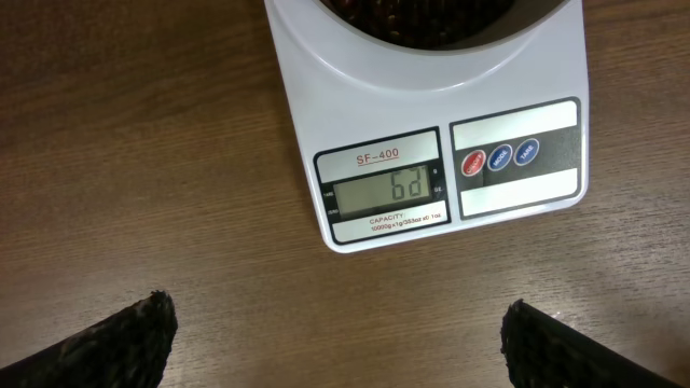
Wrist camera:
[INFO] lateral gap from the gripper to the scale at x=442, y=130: 51 mm to the right.
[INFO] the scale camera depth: 184 mm.
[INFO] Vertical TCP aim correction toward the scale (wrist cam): Up.
